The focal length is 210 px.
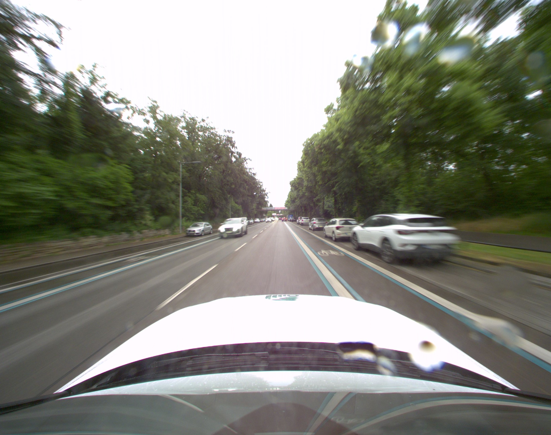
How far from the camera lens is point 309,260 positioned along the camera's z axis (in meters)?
7.25

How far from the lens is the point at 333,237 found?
13008mm

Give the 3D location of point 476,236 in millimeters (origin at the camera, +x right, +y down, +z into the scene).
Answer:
(10152, 1012, 10644)

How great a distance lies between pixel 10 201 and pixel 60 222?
166 inches

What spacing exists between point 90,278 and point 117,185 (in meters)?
10.6

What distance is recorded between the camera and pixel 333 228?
12.9 meters

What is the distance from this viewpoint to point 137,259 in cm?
870

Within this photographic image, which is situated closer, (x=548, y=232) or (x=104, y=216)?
(x=548, y=232)

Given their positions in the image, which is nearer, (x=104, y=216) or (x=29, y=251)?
(x=29, y=251)

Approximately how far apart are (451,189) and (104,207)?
25613 millimetres

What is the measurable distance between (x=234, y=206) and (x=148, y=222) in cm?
3451

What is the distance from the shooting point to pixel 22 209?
8900mm

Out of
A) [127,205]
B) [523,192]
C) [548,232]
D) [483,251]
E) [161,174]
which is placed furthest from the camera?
[161,174]

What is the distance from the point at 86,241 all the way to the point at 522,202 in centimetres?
2670

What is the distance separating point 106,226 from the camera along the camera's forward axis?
48.5ft

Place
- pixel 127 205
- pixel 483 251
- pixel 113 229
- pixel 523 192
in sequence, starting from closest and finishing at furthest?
pixel 483 251 → pixel 523 192 → pixel 113 229 → pixel 127 205

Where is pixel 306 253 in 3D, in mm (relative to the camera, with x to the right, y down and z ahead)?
(1097, 1528, 8494)

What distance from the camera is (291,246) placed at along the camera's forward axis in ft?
34.6

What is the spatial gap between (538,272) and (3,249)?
60.2ft

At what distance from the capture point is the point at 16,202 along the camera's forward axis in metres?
8.78

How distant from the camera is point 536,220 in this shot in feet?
33.2

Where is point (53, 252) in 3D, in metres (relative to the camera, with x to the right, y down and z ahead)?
(-11.77, 1.87, 10.76)

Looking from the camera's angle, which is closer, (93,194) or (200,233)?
(93,194)
